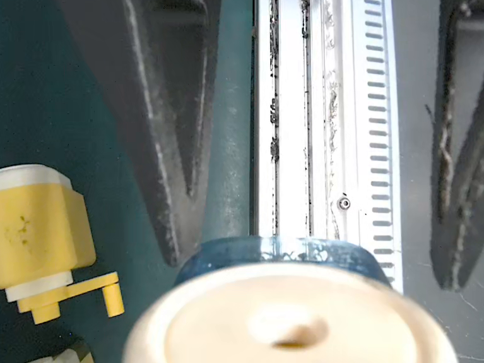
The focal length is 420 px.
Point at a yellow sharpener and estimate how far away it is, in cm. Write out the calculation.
Position in the image: (32, 217)
Endpoints: (29, 164), (59, 302)
Apparent size = √((59 − 29)² + (302 − 164)²) = 141 px
Actual size ≈ 7.8 cm
Distance from the camera = focal length × actual size ÷ apparent size = 420 × 7.8 ÷ 141 = 23.2 cm
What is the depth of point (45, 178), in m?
0.254
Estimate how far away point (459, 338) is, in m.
0.371
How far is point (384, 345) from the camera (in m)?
0.063
